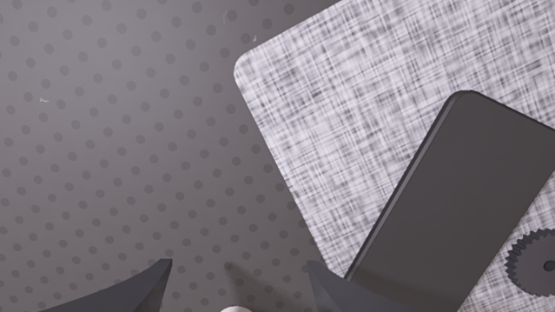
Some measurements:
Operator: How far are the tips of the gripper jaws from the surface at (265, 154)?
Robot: 7 cm
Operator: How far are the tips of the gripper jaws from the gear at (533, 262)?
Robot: 18 cm
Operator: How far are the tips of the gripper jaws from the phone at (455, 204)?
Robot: 13 cm
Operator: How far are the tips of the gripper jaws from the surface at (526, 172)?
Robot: 17 cm
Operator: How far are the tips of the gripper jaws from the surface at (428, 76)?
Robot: 14 cm
